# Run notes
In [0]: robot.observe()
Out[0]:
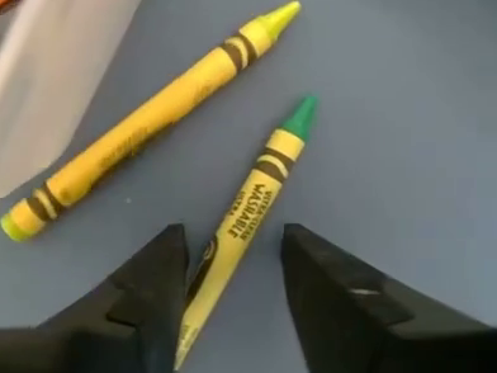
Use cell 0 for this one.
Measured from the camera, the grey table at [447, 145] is 11.6cm away.
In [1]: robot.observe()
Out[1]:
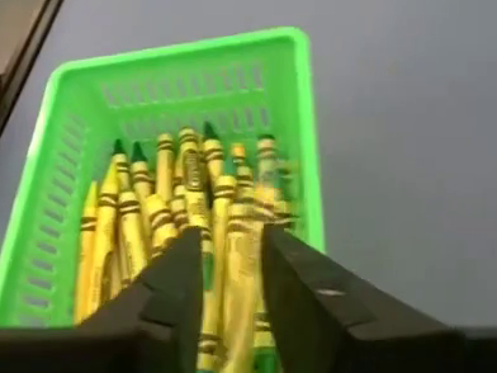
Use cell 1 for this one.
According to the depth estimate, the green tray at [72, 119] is 17.8cm from the camera.
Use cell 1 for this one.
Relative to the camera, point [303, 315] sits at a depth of 7.6cm.
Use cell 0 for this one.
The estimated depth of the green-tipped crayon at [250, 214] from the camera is 10.3cm.
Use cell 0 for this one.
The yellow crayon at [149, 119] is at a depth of 9.8cm.
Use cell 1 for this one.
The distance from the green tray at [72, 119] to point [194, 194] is 6.6cm.
